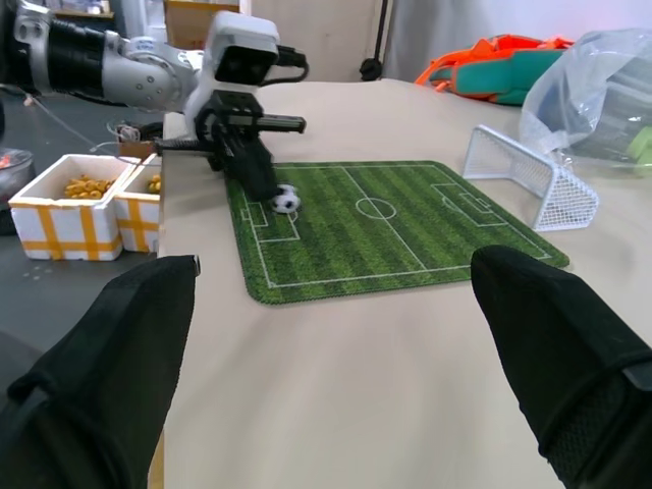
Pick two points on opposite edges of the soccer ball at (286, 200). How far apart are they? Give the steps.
Real span ≈ 2.4 cm
Edge pixels: (286, 184), (286, 213)
Apparent span = 213 - 184 = 29 px
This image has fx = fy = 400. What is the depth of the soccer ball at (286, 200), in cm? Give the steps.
Depth = focal length * real span / apparent span = 400 * 2.4 / 29 = 33.1 cm
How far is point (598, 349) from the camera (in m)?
0.061
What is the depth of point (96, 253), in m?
1.593
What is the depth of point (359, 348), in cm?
20.5
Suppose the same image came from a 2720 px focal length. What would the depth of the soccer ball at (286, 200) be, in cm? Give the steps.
Depth = focal length * real span / apparent span = 2720 * 2.4 / 29 = 225.1 cm
